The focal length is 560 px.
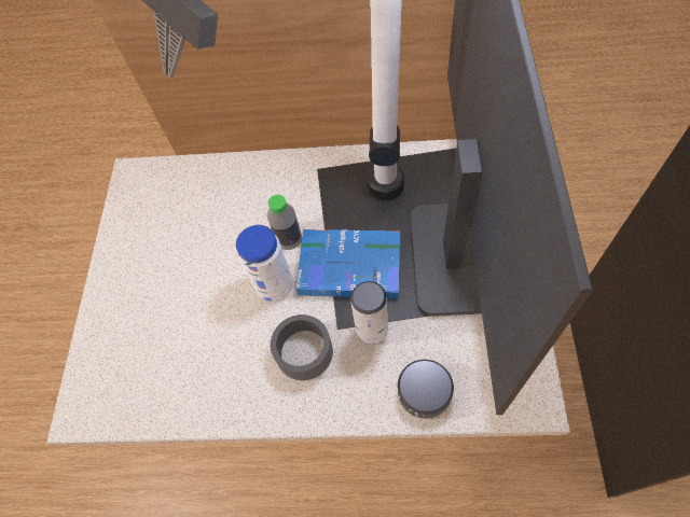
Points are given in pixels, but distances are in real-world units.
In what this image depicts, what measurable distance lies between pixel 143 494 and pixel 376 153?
136.4cm

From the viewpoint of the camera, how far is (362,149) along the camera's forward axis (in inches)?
43.81

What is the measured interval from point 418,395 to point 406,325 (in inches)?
5.19

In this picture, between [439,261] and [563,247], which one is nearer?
[563,247]

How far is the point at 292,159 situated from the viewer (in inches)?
43.87

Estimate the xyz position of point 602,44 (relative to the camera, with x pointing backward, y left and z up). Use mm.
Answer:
(-2452, -1135, 945)

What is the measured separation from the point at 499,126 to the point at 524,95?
106mm

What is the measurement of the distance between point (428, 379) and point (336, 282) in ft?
0.734

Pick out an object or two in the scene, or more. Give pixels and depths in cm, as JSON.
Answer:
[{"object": "bottle", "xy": [284, 222], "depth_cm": 93.9}, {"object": "monitor", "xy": [500, 204], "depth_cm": 62.4}, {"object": "book", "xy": [347, 262], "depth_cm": 96.0}, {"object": "jar", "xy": [264, 262], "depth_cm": 84.8}]

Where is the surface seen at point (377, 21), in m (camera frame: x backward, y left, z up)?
(-0.715, -0.042, 0.306)

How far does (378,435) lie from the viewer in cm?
84.6

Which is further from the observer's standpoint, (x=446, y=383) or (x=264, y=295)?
(x=264, y=295)

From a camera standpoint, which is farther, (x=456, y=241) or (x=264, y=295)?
(x=264, y=295)

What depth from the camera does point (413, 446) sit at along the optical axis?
5.600 feet

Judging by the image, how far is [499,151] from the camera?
0.615 meters

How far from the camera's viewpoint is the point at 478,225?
2.538 feet

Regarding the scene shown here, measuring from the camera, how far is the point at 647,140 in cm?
218.5

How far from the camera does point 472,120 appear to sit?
772 millimetres
